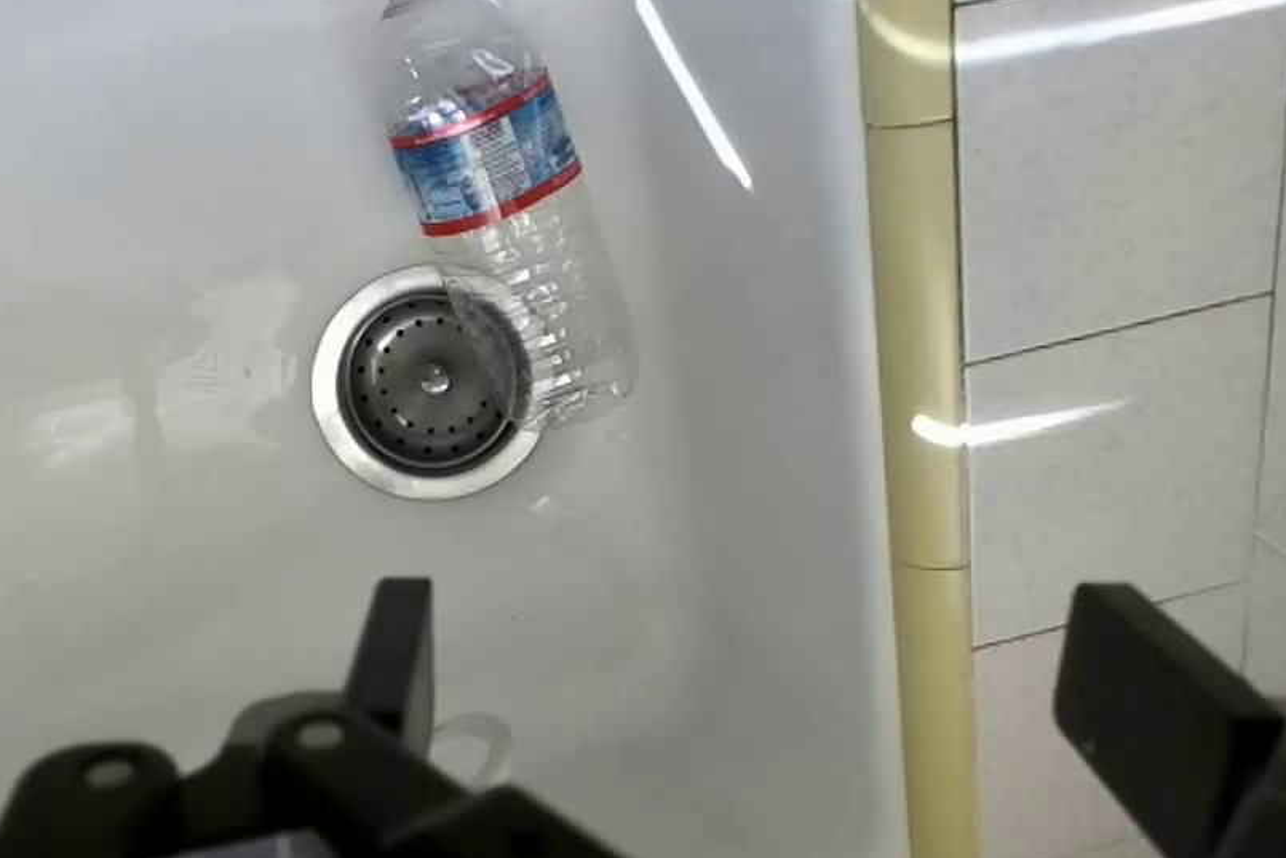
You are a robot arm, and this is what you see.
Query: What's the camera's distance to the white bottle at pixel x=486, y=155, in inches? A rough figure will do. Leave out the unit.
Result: 17
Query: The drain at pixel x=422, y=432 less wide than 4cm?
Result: no
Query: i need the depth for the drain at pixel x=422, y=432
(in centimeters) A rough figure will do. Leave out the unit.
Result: 50
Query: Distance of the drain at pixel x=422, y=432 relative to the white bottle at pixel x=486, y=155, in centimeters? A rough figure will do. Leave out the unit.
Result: 12
